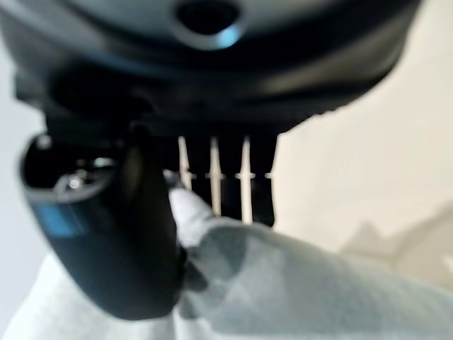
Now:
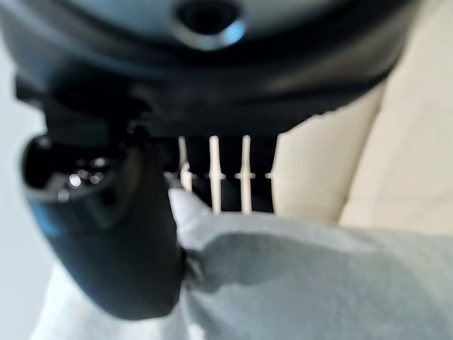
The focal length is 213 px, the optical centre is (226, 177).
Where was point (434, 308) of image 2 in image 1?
out of view
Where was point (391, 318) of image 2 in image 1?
out of view
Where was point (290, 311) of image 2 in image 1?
out of view
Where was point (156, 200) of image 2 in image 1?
on the gripper
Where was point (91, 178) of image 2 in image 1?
on the gripper
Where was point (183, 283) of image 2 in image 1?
moved
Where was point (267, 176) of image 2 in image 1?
on the gripper
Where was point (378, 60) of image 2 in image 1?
on the gripper
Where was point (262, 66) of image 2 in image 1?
on the gripper
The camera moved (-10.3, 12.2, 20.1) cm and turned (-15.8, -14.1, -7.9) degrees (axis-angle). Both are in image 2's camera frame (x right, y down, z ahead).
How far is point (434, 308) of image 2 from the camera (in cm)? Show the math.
In image 1: out of view, so can't triangulate
Depth by eye ≈ 8.4 cm
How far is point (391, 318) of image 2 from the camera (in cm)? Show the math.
In image 1: out of view, so can't triangulate
Depth by eye ≈ 8.2 cm
